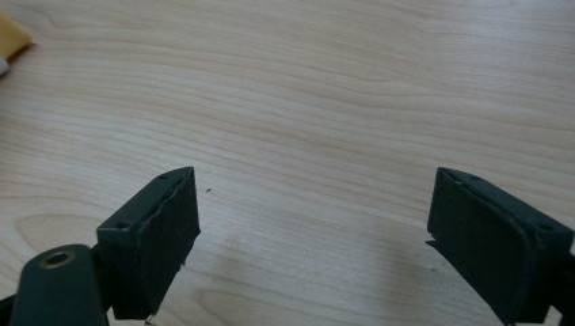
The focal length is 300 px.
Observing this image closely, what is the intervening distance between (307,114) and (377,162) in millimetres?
42

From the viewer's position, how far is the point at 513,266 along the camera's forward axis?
6.3 centimetres

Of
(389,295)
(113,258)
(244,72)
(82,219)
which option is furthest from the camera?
(244,72)

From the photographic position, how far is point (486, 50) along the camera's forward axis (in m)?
0.17

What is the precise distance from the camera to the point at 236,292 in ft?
0.35

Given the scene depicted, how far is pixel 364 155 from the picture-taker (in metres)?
0.14

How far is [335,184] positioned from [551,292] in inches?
3.05

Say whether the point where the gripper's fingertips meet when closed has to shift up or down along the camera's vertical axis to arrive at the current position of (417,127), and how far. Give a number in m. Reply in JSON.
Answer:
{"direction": "up", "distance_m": 0.024}

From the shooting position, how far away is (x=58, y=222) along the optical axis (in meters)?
0.12

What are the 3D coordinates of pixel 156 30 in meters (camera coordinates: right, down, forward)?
(-0.085, -0.086, 0.190)

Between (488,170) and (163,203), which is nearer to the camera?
(163,203)

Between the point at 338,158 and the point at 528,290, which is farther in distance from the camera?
the point at 338,158

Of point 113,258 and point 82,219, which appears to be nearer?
point 113,258

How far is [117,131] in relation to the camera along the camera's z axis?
0.15m

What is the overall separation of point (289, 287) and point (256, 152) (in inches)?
2.39

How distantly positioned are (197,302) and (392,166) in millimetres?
97

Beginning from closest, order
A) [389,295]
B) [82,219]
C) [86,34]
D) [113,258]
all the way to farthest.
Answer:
1. [113,258]
2. [389,295]
3. [82,219]
4. [86,34]

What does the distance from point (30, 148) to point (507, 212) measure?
196mm

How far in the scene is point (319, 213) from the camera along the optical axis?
12.2 centimetres

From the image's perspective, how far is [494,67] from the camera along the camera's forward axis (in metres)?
0.16

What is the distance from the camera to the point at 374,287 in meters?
0.11

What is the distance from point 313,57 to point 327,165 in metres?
0.07

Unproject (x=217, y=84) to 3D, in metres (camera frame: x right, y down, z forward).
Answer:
(-0.038, -0.043, 0.163)

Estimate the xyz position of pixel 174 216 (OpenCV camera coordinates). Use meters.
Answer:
(-0.029, 0.014, 0.077)

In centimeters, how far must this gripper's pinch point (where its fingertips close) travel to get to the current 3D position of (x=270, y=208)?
2.3

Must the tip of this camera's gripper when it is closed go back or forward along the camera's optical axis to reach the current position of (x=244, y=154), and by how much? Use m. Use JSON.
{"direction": "forward", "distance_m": 0.026}

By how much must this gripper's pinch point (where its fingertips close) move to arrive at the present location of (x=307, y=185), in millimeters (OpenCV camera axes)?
(0, 3, 16)
